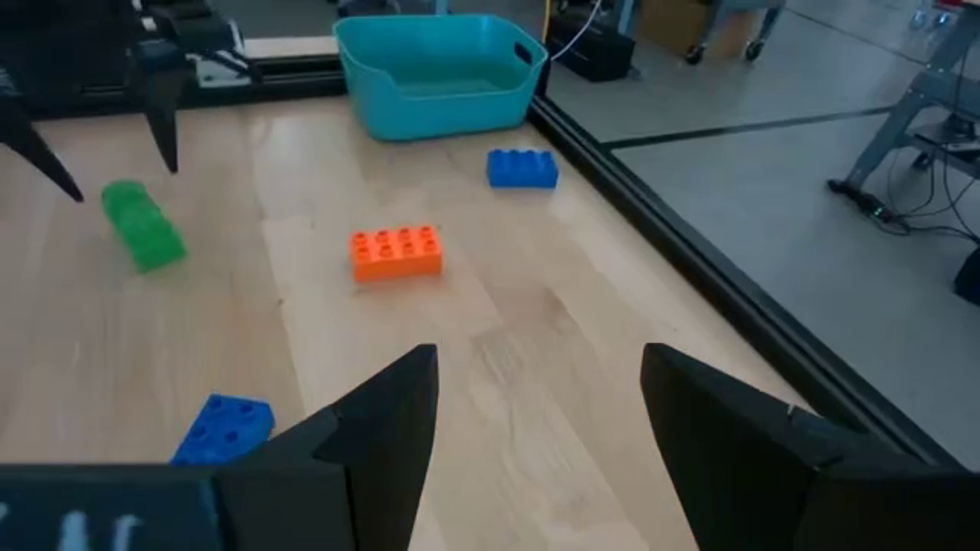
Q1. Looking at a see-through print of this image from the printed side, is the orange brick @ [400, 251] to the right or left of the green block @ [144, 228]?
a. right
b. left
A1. a

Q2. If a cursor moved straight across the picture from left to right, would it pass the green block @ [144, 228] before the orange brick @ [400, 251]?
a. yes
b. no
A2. a

